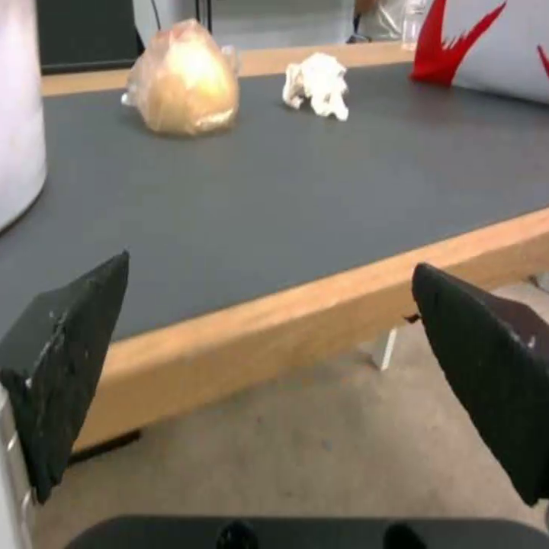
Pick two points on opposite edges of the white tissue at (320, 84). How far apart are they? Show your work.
True size ≈ 6.2 cm
Opposite edges: (286, 76), (346, 90)
Apparent size = √((346 − 286)² + (90 − 76)²) = 62 px
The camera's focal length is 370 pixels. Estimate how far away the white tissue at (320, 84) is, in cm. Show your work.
Depth = focal length × true size / apparent size = 370 × 6.2 / 62 = 37.0 cm
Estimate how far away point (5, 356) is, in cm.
8.1
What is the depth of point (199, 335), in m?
0.15
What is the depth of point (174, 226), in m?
0.20
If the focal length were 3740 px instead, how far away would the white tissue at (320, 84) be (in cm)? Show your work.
Depth = focal length × true size / apparent size = 3740 × 6.2 / 62 = 374.0 cm
